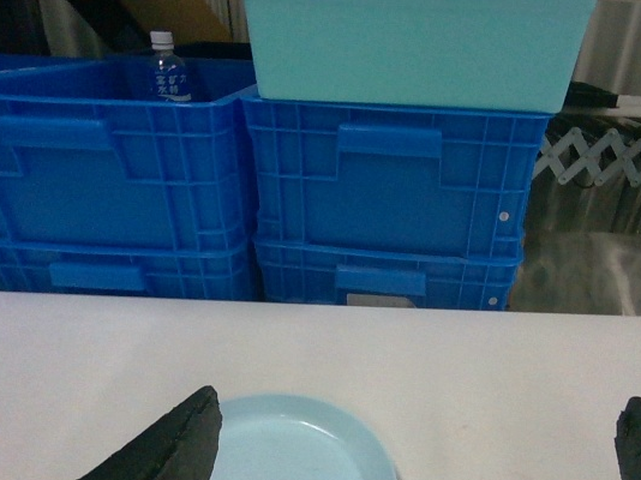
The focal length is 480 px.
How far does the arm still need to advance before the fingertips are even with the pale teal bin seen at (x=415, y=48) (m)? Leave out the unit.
0.417

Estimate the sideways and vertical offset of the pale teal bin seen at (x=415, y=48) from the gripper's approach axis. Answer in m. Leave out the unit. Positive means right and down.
(0.022, -0.050)

